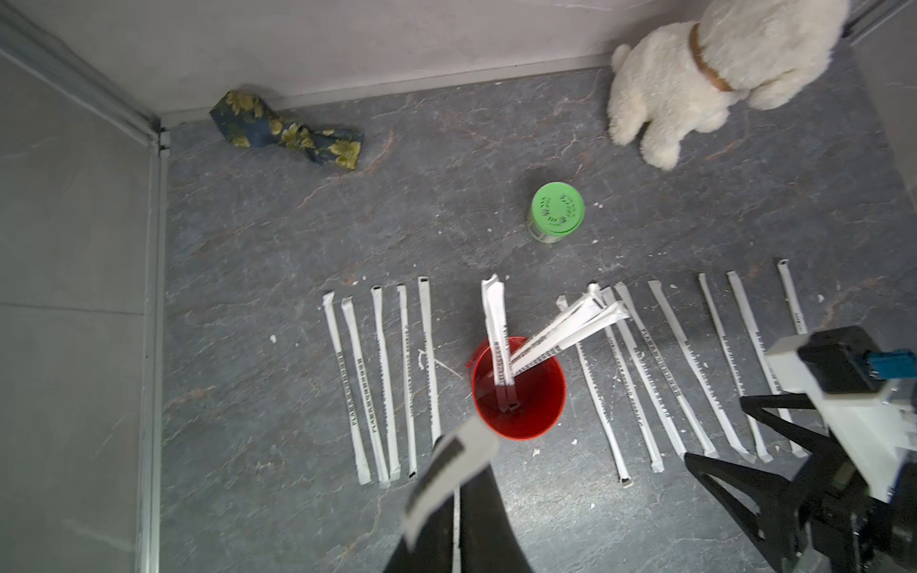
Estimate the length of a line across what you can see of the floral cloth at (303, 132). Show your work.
Physical size ≈ 21.4 cm
Endpoints: (210, 113), (361, 144)
Size in the image = √((361 − 210)² + (144 − 113)²) = 154 px
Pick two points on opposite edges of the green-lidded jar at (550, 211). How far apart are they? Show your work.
Physical size ≈ 6.8 cm
Endpoints: (531, 206), (582, 221)
Size in the image = √((582 − 531)² + (221 − 206)²) = 53 px
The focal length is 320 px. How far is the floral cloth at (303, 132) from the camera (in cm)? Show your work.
Depth = focal length × physical size ÷ size in the image = 320 × 21.4 ÷ 154 = 44.5 cm
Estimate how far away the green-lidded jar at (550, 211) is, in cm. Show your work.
Depth = focal length × physical size ÷ size in the image = 320 × 6.8 ÷ 53 = 41.1 cm
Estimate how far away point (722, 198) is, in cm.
47.5
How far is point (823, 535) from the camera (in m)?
0.20
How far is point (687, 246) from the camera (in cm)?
46.2
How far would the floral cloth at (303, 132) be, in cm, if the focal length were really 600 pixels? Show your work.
Depth = focal length × physical size ÷ size in the image = 600 × 21.4 ÷ 154 = 83.4 cm
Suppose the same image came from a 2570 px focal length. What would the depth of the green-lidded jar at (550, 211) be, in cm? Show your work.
Depth = focal length × physical size ÷ size in the image = 2570 × 6.8 ÷ 53 = 329.7 cm
